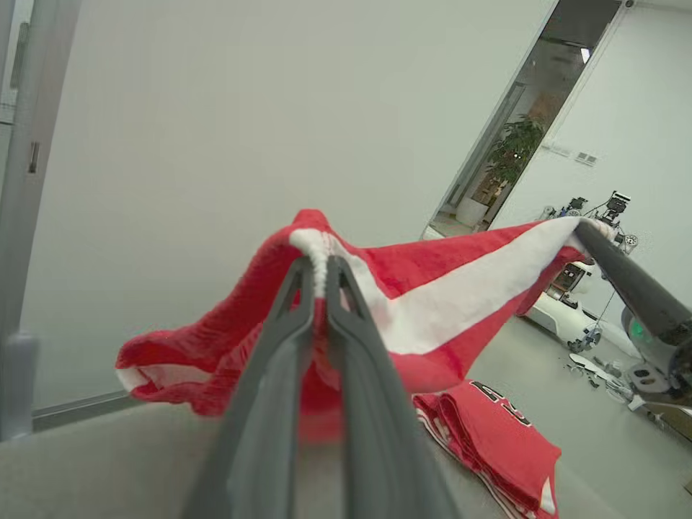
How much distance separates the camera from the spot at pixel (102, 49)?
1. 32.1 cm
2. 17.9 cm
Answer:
1
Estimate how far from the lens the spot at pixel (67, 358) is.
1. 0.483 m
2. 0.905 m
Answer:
1
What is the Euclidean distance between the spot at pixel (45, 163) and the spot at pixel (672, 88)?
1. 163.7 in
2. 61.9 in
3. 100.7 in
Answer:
1
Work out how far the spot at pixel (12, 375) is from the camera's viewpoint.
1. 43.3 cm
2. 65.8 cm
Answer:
1
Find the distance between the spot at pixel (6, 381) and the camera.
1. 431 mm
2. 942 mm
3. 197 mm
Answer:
1
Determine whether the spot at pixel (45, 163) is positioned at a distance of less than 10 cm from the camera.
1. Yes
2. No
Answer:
2
